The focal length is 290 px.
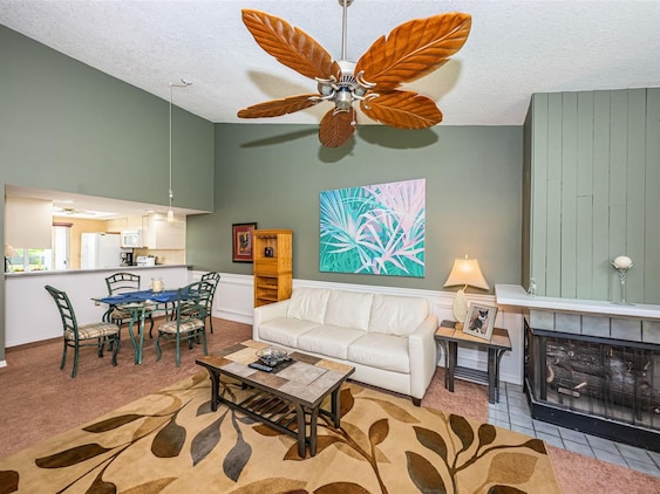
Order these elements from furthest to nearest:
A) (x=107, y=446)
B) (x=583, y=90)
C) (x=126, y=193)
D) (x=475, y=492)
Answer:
(x=126, y=193) → (x=583, y=90) → (x=107, y=446) → (x=475, y=492)

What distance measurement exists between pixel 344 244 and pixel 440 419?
7.62 ft

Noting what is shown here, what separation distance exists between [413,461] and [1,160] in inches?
194

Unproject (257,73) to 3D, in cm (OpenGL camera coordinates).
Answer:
(-77, 184, -306)

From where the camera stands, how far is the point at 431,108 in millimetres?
1788

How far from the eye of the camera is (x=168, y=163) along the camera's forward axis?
4783mm

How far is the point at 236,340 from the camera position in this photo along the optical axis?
14.3 feet

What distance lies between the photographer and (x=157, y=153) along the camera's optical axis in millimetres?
4633

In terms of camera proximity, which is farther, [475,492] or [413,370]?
[413,370]

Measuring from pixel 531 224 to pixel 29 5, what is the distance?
505 centimetres

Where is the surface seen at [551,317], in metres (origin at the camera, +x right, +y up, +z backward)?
(1.81, -0.58, -2.39)

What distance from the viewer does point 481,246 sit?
3.28 m

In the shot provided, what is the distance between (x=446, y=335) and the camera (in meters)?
2.84

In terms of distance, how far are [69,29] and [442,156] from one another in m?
4.21

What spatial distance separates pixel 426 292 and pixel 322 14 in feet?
9.58

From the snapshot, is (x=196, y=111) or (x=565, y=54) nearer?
(x=565, y=54)

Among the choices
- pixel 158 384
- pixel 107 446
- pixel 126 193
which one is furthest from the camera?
pixel 126 193

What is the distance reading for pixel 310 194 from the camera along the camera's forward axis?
14.5 feet

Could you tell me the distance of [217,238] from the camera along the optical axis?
221 inches

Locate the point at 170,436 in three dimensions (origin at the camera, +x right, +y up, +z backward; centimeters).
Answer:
(-117, -138, -212)

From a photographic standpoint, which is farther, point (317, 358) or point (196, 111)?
point (196, 111)

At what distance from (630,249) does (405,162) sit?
2.24 metres

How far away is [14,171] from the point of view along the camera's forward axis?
3.25 meters
